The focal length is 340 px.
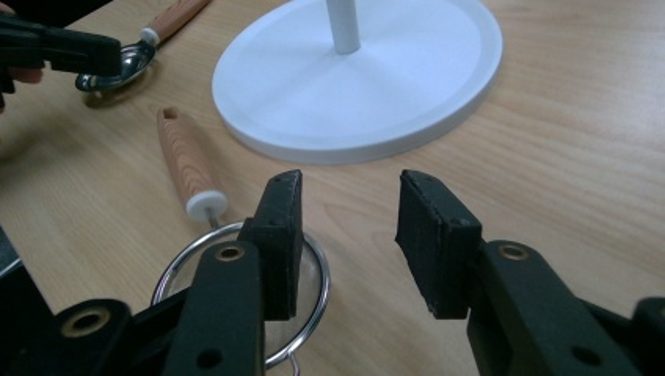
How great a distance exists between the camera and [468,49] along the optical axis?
222mm

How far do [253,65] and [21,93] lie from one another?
0.251 metres

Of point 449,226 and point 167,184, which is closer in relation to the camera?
point 449,226

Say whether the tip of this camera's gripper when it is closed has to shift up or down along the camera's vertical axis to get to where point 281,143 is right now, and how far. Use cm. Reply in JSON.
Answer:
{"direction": "up", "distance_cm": 3.3}

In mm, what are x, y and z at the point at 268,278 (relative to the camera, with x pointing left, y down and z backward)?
(14, 20, -75)

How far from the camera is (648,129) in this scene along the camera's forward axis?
0.567ft

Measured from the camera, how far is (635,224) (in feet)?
0.476

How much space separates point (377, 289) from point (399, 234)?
0.054 m

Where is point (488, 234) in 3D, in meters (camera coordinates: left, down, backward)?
(-0.072, 0.021, -0.155)

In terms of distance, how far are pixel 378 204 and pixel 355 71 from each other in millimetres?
104

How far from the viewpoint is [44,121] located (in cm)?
29.0

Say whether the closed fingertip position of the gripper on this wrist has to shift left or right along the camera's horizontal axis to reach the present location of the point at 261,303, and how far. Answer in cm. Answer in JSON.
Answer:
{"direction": "left", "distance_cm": 2.1}

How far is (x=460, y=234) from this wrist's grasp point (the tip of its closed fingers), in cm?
4.4

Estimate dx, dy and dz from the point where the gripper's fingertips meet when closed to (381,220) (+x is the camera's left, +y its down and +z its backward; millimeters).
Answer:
(-16, 10, -58)

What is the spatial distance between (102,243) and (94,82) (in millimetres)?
171

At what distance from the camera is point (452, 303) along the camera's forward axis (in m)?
0.078

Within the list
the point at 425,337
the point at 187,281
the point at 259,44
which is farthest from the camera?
the point at 259,44

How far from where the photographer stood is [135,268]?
18.0cm

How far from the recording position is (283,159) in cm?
20.6

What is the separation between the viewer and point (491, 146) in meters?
0.185

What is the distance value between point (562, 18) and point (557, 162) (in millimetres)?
139

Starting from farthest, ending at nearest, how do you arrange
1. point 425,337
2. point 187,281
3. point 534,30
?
point 534,30 > point 187,281 > point 425,337

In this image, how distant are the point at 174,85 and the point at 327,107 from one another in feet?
0.493

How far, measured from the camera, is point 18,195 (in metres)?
0.236

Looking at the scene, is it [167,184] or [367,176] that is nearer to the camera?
[367,176]

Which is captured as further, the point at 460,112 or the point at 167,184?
the point at 167,184

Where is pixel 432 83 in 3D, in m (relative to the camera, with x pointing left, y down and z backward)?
(-0.062, -0.064, -0.209)
